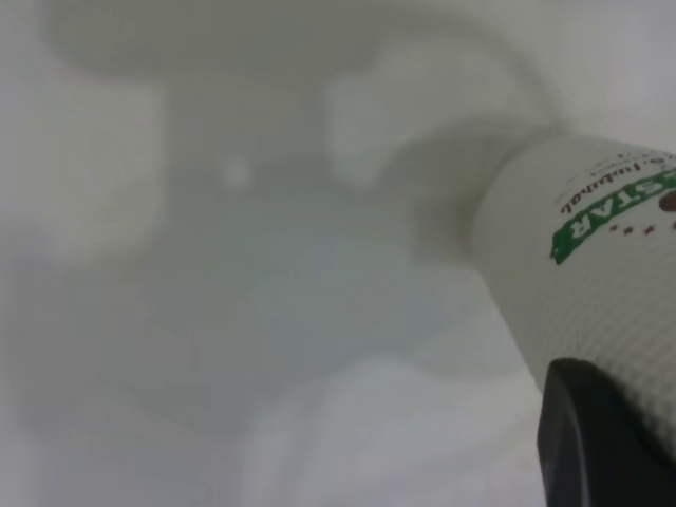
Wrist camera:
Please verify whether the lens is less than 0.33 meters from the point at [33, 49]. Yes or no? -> Yes
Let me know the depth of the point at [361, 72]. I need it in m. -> I'd say 0.204 meters.
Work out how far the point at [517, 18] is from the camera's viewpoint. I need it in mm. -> The depth is 210 millimeters.
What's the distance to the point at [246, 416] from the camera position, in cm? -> 22.4 centimeters.
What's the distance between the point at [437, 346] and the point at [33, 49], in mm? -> Close to 159 millimeters.
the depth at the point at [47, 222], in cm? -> Somewhere near 19.5 centimeters.
